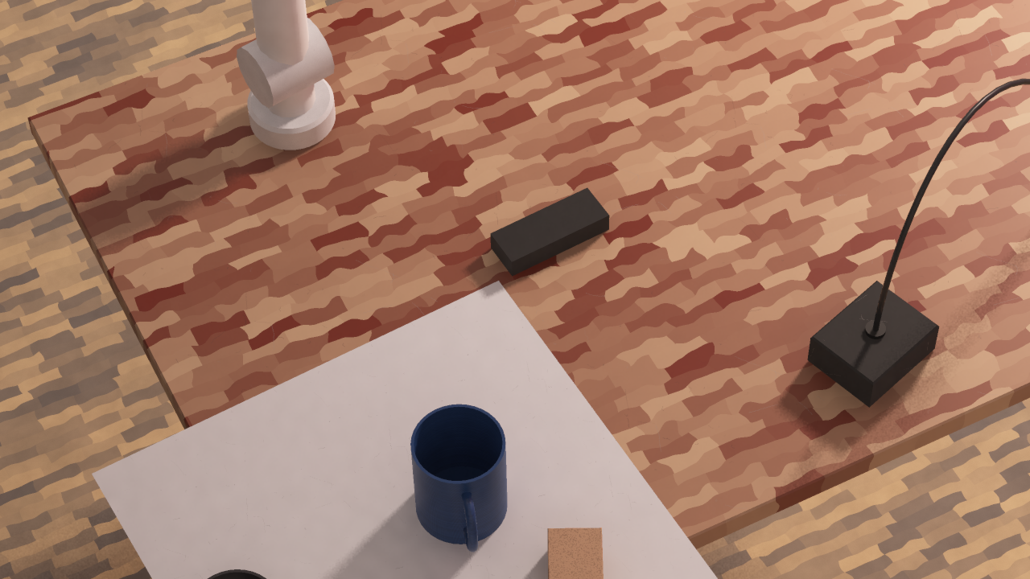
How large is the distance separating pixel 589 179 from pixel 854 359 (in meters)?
0.378

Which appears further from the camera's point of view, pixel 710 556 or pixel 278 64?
pixel 710 556

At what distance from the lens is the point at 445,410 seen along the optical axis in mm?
2394

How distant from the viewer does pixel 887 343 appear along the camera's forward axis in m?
2.513

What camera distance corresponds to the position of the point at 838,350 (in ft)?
8.230

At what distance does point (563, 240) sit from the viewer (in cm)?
262.7

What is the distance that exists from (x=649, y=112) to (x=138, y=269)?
588 mm

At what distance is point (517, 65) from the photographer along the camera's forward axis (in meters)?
2.803

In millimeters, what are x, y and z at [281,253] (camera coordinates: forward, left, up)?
(2646, 248, 38)

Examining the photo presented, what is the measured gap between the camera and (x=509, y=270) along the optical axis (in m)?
2.623

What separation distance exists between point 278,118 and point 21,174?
1.095 metres

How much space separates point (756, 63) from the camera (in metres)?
2.799

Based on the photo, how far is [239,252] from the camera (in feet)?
8.689

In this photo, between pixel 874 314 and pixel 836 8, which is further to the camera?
pixel 836 8

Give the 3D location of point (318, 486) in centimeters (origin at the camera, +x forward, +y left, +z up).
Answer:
(247.0, 19.5, -19.6)

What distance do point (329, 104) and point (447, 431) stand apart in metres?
0.476

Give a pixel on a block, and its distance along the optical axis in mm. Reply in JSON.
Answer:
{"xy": [550, 232], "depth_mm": 2628}
